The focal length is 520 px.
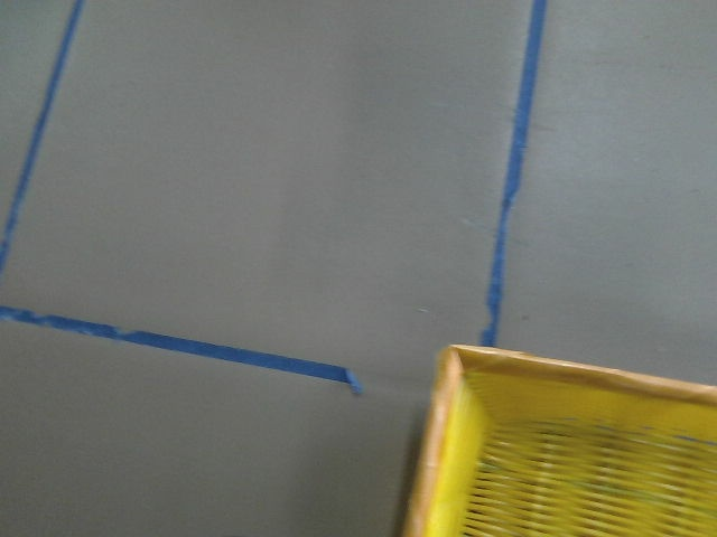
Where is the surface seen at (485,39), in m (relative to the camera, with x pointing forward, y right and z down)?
(0.392, 0.095, -0.172)

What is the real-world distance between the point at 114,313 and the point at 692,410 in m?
0.384

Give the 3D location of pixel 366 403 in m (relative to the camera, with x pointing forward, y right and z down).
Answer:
(0.351, 0.005, 0.093)

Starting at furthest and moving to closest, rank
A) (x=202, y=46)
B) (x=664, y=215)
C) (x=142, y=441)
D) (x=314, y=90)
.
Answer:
(x=202, y=46) > (x=314, y=90) > (x=142, y=441) > (x=664, y=215)

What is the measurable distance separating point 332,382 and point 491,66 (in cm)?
25.9

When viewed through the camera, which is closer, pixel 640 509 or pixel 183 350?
pixel 640 509

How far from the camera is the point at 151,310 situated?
39.3 cm

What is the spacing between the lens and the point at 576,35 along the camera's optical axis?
380 mm

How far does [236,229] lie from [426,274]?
148mm

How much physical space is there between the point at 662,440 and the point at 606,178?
0.171 meters

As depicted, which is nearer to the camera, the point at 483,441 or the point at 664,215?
the point at 483,441

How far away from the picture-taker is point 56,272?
414 millimetres

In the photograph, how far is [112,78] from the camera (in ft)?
1.460

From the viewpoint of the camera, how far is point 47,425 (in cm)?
38.7

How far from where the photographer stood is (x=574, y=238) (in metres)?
0.350

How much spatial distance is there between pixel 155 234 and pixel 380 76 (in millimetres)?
214

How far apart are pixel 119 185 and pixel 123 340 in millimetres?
127

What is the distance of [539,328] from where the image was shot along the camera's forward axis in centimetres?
34.2

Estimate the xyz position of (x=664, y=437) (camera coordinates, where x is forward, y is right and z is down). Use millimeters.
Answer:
(306, 180, 101)

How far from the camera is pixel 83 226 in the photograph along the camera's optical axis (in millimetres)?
418

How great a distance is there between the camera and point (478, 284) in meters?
0.355

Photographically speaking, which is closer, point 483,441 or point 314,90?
point 483,441

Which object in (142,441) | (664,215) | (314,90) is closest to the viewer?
(664,215)
